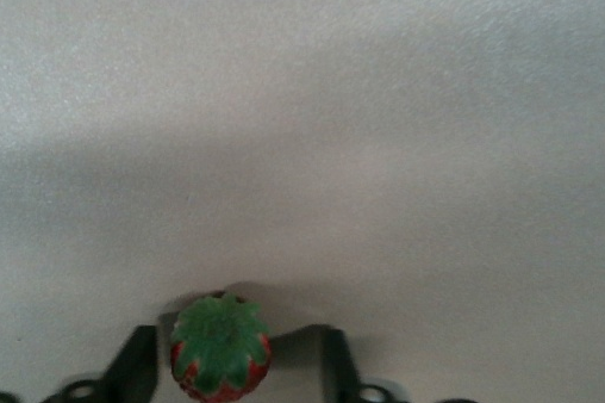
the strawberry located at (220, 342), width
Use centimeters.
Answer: 2.9 cm
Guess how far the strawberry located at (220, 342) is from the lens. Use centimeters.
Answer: 13.2 cm
